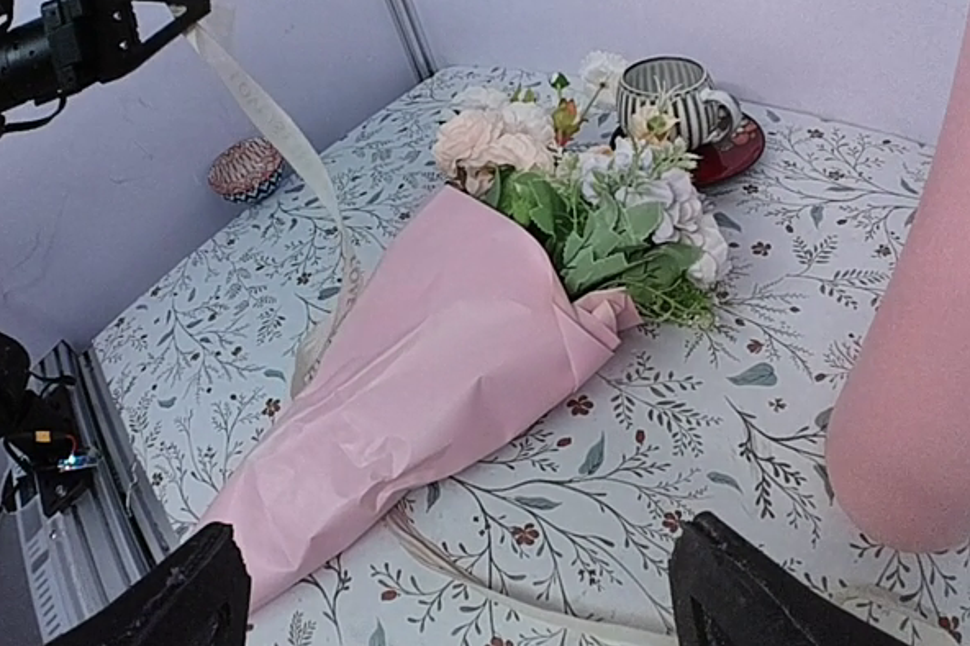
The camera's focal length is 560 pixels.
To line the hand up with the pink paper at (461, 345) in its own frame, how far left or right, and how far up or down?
5 mm to the right, then 96 mm down.

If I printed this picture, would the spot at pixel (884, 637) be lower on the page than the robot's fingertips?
Yes.

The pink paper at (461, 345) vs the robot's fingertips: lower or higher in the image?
Higher.

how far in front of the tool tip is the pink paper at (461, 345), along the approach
220 mm.

